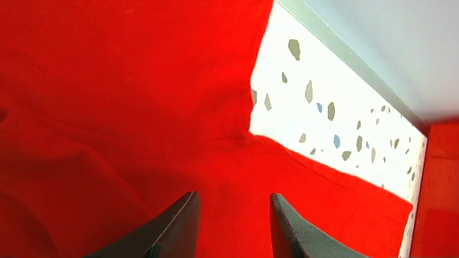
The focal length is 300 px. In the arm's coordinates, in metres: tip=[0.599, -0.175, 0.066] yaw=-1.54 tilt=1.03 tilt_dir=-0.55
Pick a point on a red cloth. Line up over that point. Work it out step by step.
Red cloth: at (128, 57)
Spot straight below the gripper: (184, 186)
Offset right in the picture ≈ -0.034 m
Offset up in the picture ≈ 0.071 m
Picture right, in the arm's axes = (cos(yaw), sin(yaw)) = (cos(-1.54), sin(-1.54)) = (0.031, -1.000)
Picture up, in the arm's axes = (-sin(yaw), cos(yaw)) = (1.000, 0.031)
Move = offset right × picture right + offset up × picture up = -0.034 × (0.031, -1.000) + 0.071 × (1.000, 0.031) = (0.070, 0.036) m
Goal = tip + move = (0.599, -0.175) + (0.070, 0.036) = (0.669, -0.139) m
Length of the move = √(0.070² + 0.036²) = 0.079 m
Already lined up (within 0.02 m)? 0.079 ≥ 0.02, so no
